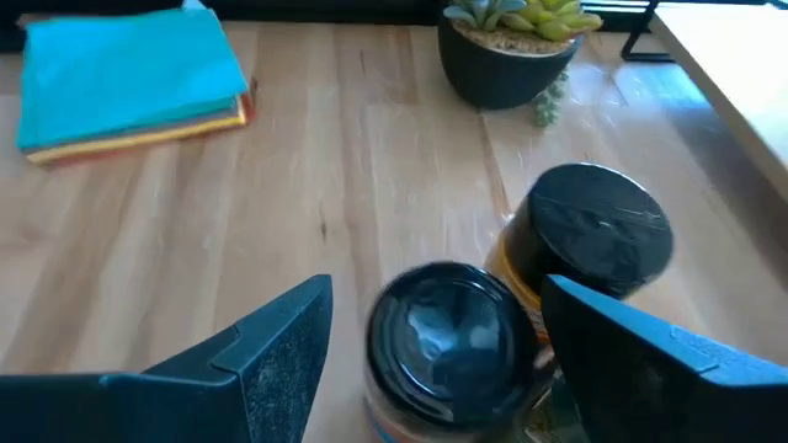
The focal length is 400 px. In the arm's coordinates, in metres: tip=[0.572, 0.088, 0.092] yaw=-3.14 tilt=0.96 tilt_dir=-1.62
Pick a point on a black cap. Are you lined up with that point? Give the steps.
Black cap: pixel (450, 331)
Spot straight below the gripper: (440, 289)
Error right in the image ≈ 0.002 m
Error up in the image ≈ -0.012 m
Image right, in the arm's axes = (cos(yaw), sin(yaw)) = (cos(-3.14), sin(-3.14)) = (-1.000, -0.002)
Image up, in the arm's axes = (-sin(yaw), cos(yaw)) = (0.002, -1.000)
Move = error right · image right + error up · image up = 0.002 · (-1.000, -0.002) + (-0.012) · (0.002, -1.000) = (-0.002, 0.012) m
Target = tip + move = (0.572, 0.088) + (-0.002, 0.012) = (0.570, 0.100) m
Distance to move = √((-0.002)² + 0.012²) = 0.012 m
Lined up (within 0.02 m)? 0.012 < 0.02, so yes
